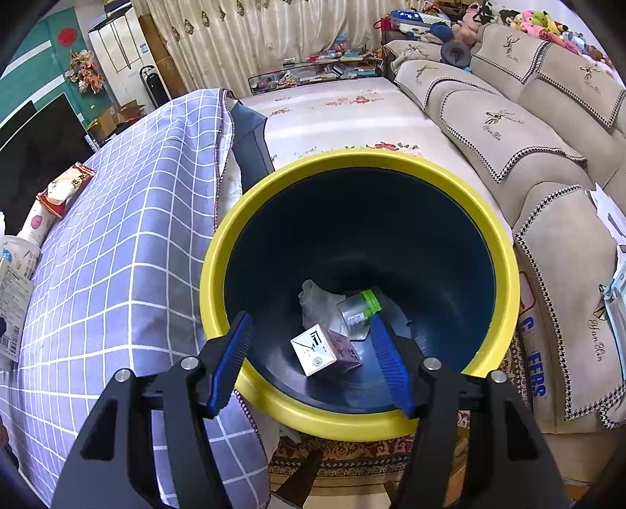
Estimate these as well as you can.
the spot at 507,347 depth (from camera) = 9.7 cm.
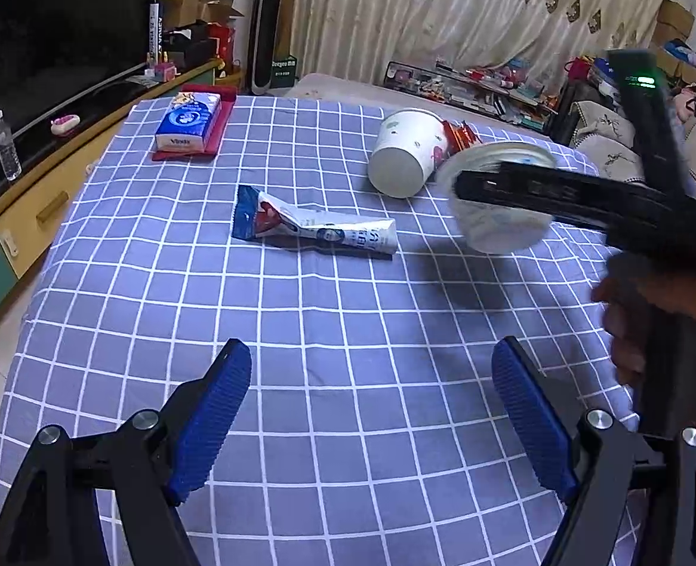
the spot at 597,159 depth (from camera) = 153.0 cm.
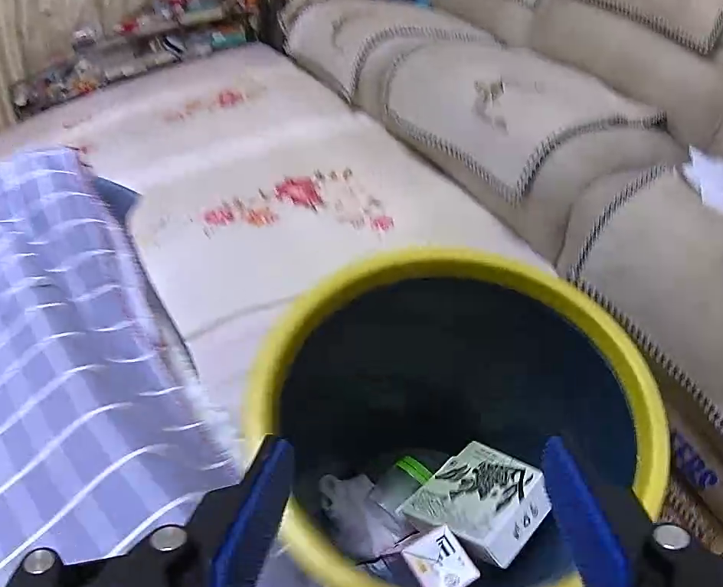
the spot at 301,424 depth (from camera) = 27.5 cm.
